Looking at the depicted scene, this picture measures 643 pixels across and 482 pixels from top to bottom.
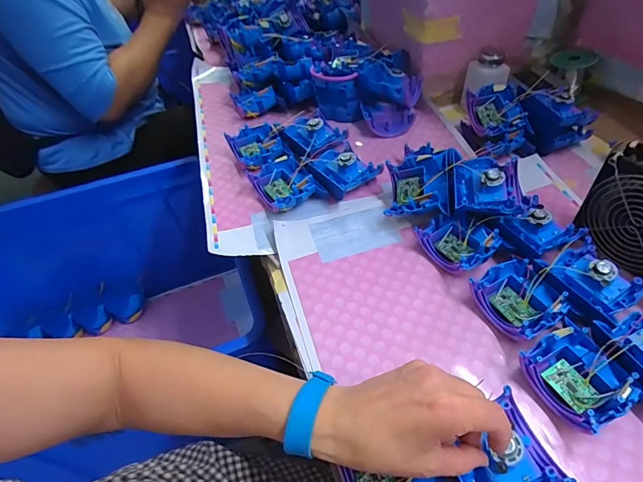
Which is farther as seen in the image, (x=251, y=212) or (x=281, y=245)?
(x=251, y=212)

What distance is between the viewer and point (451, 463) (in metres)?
0.252

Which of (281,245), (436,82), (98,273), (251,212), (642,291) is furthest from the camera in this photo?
(98,273)

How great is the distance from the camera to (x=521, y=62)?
2.224 feet

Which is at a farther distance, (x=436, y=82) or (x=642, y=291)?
(x=436, y=82)

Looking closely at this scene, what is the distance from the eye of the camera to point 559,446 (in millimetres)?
311

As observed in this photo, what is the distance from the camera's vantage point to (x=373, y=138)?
2.097 ft

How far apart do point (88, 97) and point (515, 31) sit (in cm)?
78.2

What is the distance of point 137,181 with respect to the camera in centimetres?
82.6

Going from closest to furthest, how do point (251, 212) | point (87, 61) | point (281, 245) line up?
point (281, 245), point (251, 212), point (87, 61)

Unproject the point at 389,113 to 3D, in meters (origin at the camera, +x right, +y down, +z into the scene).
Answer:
(0.113, -0.207, 0.629)

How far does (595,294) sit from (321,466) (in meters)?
0.421

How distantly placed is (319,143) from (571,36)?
0.499 m

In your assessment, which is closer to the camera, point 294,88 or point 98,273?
point 294,88

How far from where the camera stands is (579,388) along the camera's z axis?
1.060 ft

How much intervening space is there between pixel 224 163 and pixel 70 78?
37.3cm

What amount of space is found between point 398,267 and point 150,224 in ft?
2.084

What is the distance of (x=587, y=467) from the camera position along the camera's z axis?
0.298m

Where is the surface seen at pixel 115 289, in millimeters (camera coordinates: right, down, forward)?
(-481, 117, 939)

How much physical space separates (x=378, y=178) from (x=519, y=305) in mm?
265

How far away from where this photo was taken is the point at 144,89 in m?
0.991

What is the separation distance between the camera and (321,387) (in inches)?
11.15

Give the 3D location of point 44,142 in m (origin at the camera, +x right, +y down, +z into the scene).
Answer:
(-0.592, -0.211, 0.883)
